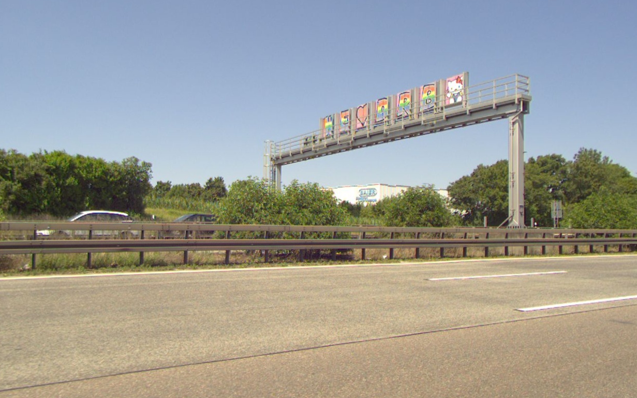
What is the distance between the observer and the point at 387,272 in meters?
13.3

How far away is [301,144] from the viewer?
39.1 m

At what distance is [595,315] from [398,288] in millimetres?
3315

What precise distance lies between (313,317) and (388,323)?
1.05m

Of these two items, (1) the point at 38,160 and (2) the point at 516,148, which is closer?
(2) the point at 516,148

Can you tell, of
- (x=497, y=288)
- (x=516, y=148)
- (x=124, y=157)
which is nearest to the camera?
(x=497, y=288)

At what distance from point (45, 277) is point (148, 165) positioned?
2791 cm

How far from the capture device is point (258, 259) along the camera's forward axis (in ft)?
49.4

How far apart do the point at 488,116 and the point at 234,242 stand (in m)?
17.7

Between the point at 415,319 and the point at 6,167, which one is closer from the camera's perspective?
the point at 415,319

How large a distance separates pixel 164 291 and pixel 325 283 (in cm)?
348

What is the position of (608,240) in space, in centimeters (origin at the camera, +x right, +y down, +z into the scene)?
(1579, 225, 3032)

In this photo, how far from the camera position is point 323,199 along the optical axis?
18425 mm

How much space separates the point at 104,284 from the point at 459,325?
253 inches

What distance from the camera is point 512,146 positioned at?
25694 millimetres

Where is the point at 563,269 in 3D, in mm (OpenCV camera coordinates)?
(7081, 1996, 15913)

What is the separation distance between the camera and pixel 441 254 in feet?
64.6

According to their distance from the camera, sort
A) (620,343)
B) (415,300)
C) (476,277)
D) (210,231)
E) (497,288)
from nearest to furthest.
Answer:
(620,343) < (415,300) < (497,288) < (476,277) < (210,231)

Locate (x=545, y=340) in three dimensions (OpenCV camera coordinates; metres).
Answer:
(2.75, 1.67, 6.59)

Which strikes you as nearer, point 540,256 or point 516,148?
point 540,256

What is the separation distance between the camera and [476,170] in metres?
80.6

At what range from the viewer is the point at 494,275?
45.0 feet

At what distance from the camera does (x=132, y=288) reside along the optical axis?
9177mm
